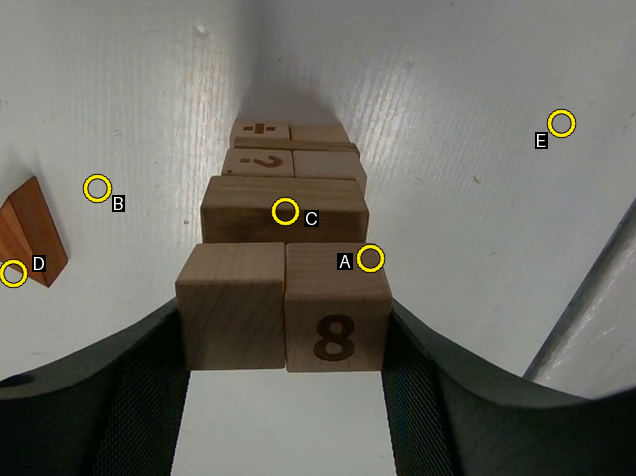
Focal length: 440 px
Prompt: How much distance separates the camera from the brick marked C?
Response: 15.1 cm.

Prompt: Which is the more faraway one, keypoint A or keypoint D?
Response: Keypoint D.

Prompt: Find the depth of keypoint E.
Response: 25.3 cm.

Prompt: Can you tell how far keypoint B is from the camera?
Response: 25.0 cm.

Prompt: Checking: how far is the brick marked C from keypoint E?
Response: 19.0 cm.

